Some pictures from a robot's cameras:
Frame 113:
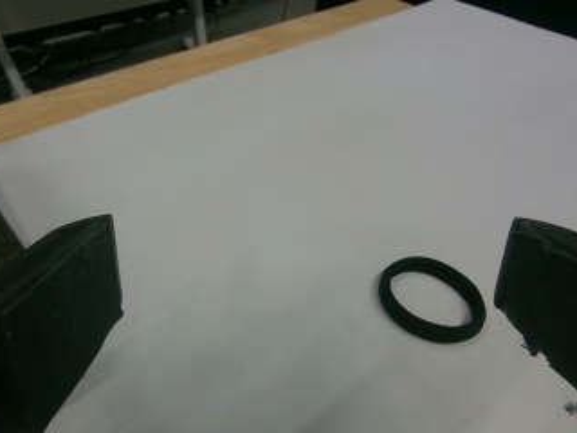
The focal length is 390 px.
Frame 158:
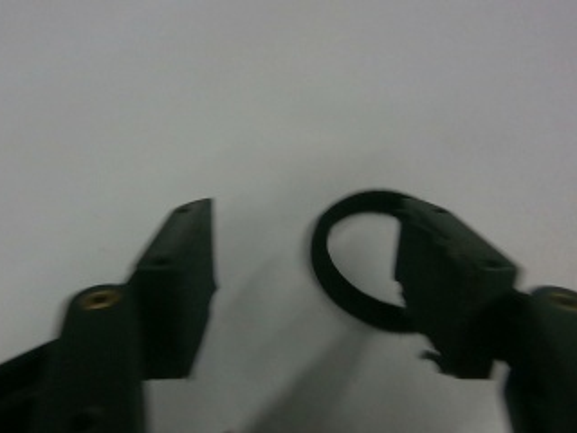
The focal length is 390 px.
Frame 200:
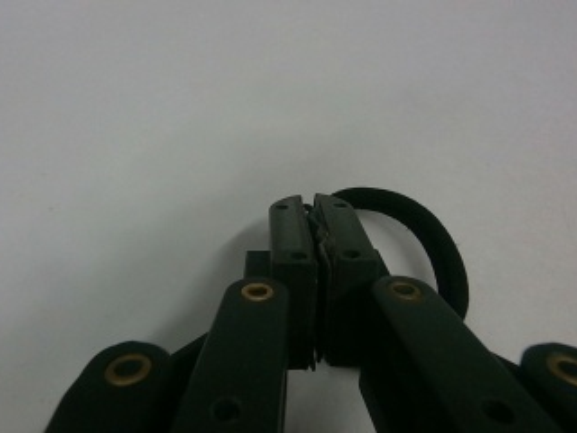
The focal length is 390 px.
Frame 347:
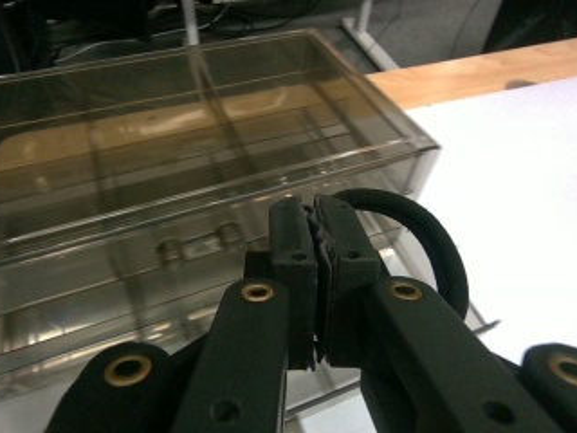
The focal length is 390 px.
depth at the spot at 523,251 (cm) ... 28.3
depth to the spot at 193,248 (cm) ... 16.1
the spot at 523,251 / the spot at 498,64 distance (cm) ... 30.6
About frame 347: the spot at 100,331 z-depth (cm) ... 18.6
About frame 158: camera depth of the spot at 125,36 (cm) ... 17.9
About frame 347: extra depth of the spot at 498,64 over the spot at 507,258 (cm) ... 20.7
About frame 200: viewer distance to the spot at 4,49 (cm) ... 14.9
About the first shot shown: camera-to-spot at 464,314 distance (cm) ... 19.4
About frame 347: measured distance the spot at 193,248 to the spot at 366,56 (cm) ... 168.2
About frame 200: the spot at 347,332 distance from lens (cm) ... 8.0
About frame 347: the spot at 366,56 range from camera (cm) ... 165.4
